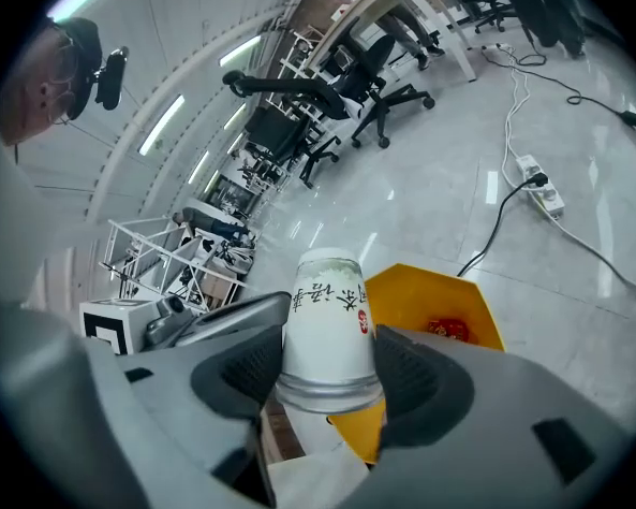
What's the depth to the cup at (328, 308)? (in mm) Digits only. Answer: 92
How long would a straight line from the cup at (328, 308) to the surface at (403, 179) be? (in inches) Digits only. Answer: 29.4
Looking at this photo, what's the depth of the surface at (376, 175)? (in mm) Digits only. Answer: 806
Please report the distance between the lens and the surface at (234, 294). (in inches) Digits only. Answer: 82.4
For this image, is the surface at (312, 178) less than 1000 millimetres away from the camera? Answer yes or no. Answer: no
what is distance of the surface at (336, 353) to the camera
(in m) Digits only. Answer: 0.077
